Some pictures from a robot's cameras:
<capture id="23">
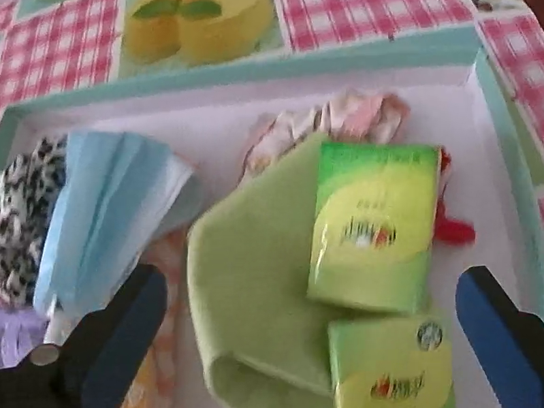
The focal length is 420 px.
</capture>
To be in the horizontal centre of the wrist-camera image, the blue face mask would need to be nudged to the right.
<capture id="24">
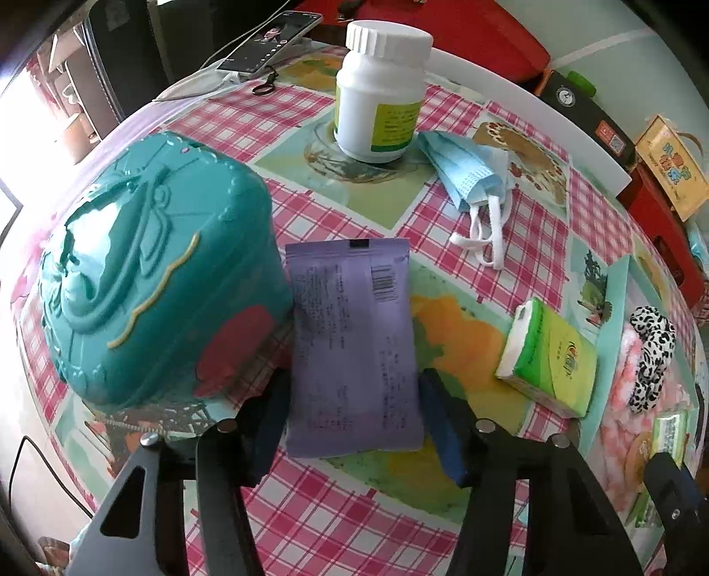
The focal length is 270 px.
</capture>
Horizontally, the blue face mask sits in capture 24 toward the right.
